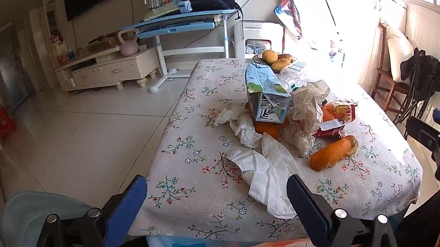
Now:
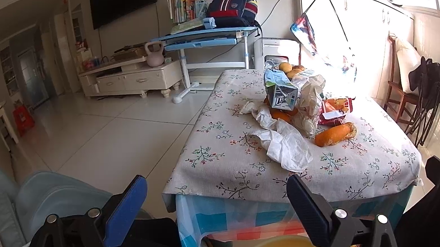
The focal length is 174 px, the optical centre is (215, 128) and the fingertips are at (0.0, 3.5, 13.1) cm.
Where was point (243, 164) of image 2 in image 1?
[219, 204]
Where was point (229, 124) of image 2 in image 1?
[202, 141]
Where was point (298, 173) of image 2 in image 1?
[289, 219]
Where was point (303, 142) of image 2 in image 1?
[296, 168]
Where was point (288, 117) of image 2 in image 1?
[277, 129]
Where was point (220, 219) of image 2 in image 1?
out of view
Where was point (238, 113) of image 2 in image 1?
[213, 122]
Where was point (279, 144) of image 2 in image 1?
[265, 176]
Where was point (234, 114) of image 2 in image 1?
[208, 124]
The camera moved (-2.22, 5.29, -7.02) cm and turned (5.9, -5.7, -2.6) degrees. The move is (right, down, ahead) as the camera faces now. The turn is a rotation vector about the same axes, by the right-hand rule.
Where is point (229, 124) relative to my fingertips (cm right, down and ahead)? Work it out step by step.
Match in image 1: (202, 141)
Lens distortion: small
With the camera's turn undone = (202, 141) rotated by (-5.9, 5.7, 2.6) degrees = (218, 159)
Shift in y = 159 - 124 = 35 px
Pixels from centre = 159 - 128 = 31 px
Depth = (focal length · move down - pixels from centre · move ahead) / shift = (174 · 5.29 - 31 · (-7.02)) / 35 = (920.46 - (-217.62)) / 35 = 1138.08 / 35 = 32.5 cm
Right of the camera ≈ 2.6 cm
Down from the camera ≈ -0.6 cm
From the fingertips = (right, down, depth) - fingertips = (2.6, -0.6, 32.5) - (0.0, 3.5, 13.1) = (2.6, -4.1, 19.4) cm
If I closed now, would that point be between the fingertips? no
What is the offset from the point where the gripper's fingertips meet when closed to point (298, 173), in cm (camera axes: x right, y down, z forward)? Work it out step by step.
Match in image 1: (289, 219)
Lens distortion: too large to triangulate
Estimated depth ≈ 21.3 cm
Right of the camera ≈ 11.3 cm
Down from the camera ≈ 6.2 cm
From the fingertips = (right, down, depth) - fingertips = (11.3, 6.2, 21.3) - (0.0, 3.5, 13.1) = (11.3, 2.7, 8.2) cm
If I closed now, would that point be between the fingertips? no
